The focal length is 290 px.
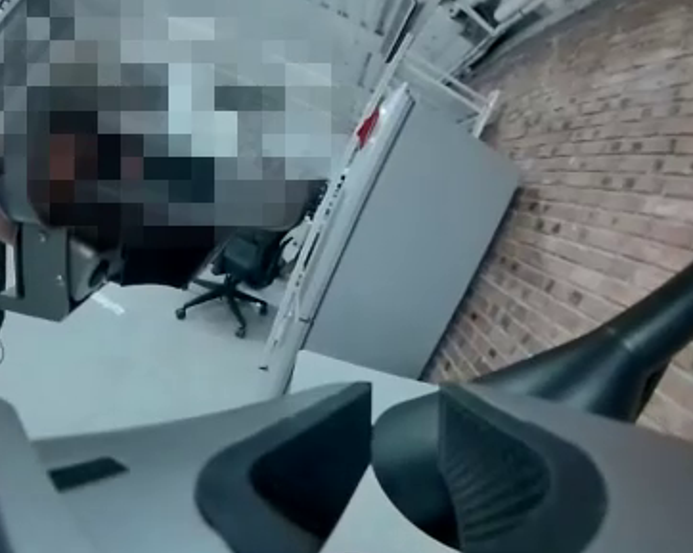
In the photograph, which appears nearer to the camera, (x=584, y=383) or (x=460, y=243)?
(x=584, y=383)

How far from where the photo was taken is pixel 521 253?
0.873 m

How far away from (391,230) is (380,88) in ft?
2.786

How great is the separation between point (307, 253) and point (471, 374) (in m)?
0.974

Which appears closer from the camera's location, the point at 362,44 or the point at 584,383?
the point at 584,383

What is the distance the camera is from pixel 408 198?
0.888 meters

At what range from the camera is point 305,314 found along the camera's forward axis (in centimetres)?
100.6

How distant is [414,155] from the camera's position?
83.9 cm

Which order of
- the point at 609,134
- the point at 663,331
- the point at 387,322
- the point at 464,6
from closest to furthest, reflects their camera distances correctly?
the point at 663,331 < the point at 609,134 < the point at 387,322 < the point at 464,6

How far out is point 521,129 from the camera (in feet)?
3.472

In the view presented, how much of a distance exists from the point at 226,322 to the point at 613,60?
2470 millimetres

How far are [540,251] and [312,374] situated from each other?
76.2 centimetres

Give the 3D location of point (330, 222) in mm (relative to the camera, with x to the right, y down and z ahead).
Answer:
(-66, -206, 1119)

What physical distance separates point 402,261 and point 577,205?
59.7cm

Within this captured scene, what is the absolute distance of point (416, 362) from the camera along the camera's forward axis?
1139 millimetres

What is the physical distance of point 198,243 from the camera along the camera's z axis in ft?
0.511

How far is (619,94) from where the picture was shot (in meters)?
0.549

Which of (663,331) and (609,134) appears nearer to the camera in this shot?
(663,331)

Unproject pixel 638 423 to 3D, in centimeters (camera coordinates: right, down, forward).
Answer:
(55.4, 32.4, 37.0)

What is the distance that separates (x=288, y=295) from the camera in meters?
1.605

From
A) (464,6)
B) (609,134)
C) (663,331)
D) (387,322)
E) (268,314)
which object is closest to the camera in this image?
(663,331)

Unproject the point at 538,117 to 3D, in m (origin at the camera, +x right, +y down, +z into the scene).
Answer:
(0.814, -0.683, 0.947)

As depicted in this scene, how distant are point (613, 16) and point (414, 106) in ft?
3.321
